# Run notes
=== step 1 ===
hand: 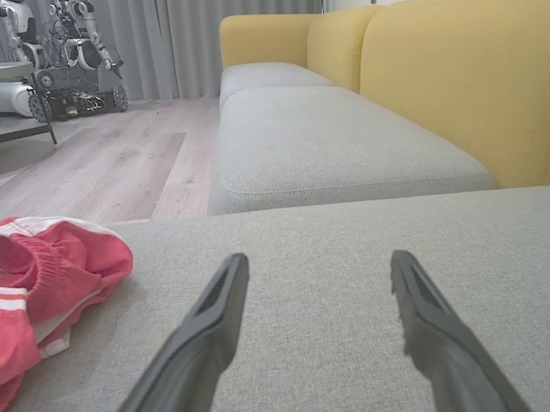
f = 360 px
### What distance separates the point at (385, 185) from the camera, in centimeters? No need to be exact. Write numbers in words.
Sixty-four centimetres

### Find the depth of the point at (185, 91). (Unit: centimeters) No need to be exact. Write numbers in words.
Three hundred seventy-one centimetres

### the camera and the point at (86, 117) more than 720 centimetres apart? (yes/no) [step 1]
No

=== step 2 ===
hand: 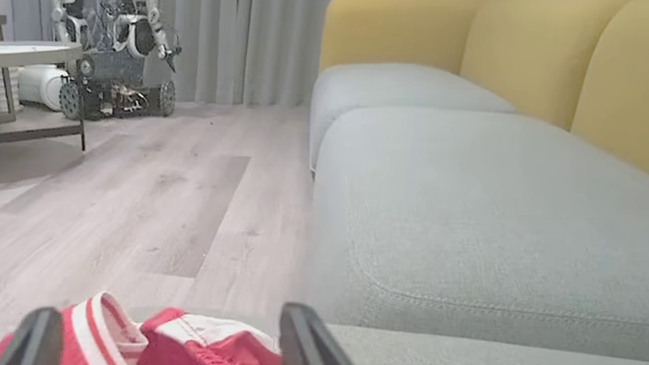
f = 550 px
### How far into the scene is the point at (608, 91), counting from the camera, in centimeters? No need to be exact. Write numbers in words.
One hundred fifty centimetres

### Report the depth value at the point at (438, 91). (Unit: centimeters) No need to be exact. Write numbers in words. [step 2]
Two hundred one centimetres

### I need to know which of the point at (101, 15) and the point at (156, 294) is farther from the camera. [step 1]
The point at (101, 15)

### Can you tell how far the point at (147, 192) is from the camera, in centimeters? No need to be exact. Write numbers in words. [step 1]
One hundred fifty-six centimetres

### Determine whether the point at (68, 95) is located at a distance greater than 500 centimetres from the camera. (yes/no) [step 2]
No

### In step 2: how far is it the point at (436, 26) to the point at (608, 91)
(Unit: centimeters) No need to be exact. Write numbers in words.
One hundred forty-five centimetres

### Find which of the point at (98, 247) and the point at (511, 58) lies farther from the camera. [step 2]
The point at (511, 58)

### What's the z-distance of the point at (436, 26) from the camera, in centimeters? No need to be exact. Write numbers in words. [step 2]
Two hundred eighty-five centimetres

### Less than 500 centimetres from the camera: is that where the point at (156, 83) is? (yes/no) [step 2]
Yes

